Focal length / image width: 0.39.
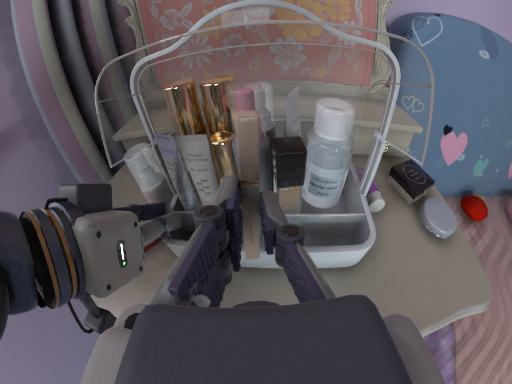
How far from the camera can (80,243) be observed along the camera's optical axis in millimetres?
81

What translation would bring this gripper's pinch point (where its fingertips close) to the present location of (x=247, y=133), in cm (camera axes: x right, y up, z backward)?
(-0.1, 4.8, 2.4)

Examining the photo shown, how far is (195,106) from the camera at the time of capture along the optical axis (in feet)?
0.671

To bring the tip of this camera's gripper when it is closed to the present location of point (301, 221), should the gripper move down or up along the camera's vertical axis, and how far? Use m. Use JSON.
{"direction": "down", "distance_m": 0.020}

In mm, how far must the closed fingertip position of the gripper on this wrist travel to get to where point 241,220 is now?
11

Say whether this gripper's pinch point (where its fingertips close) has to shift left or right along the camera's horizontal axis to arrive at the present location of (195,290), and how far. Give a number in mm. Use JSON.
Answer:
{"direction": "left", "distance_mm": 17}

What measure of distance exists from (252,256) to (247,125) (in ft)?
0.390

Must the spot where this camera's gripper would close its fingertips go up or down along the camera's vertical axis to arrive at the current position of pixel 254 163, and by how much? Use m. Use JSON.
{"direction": "up", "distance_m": 0.032}

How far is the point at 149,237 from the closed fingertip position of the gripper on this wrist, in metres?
0.095

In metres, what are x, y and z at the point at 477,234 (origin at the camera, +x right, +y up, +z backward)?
(0.980, -0.188, -0.478)

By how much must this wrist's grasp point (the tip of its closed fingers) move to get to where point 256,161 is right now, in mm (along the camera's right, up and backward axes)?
(4, 33, 13)

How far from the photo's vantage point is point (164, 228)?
19.1cm

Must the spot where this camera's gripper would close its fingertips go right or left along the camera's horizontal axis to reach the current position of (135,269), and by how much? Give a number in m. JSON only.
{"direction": "left", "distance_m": 0.083}

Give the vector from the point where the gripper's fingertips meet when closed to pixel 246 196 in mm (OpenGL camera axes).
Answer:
(-3, 12, -3)

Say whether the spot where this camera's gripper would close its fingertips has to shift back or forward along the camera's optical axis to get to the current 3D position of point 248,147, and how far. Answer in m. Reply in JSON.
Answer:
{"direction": "back", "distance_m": 0.019}

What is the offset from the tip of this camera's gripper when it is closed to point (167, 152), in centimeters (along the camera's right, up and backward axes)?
(-9.0, 5.7, -6.4)

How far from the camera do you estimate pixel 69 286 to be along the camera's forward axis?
6.9 centimetres

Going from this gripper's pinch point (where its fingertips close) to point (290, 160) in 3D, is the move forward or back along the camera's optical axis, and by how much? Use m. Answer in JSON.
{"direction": "forward", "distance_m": 0.050}
